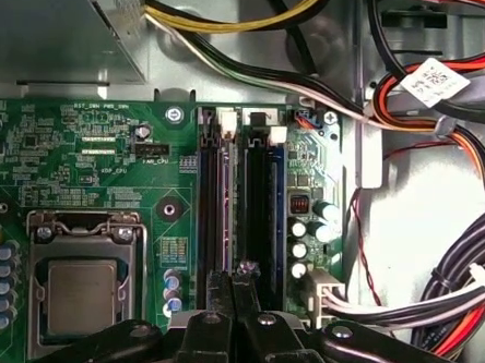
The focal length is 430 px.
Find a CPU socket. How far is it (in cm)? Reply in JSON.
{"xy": [87, 256], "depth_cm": 19.1}
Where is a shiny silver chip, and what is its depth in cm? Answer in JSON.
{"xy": [82, 286], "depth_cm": 18.9}
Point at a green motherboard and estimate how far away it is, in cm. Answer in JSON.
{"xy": [24, 226], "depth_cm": 19.3}
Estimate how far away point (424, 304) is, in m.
0.153
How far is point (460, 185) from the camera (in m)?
0.222
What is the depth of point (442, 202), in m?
0.221
